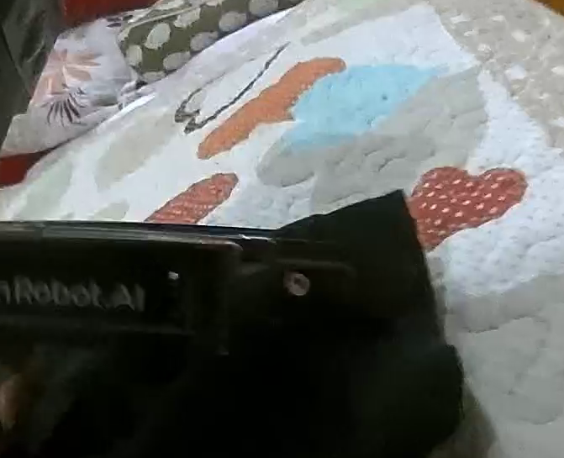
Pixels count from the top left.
**Question:** Give the depth of the spot at (160, 263) relative to the camera. Measure in mm. Number only.
**Answer:** 86

**Question:** Determine the distance from the spot at (160, 263) to the spot at (57, 134). Measure in mm. Number only.
**Answer:** 785

**Question:** Estimate the distance from the camera to the spot at (522, 95). Measure in mm. Number only.
**Answer:** 218

**Question:** closer to camera: the spot at (57, 134) or the spot at (87, 181)?
**Answer:** spot at (87, 181)

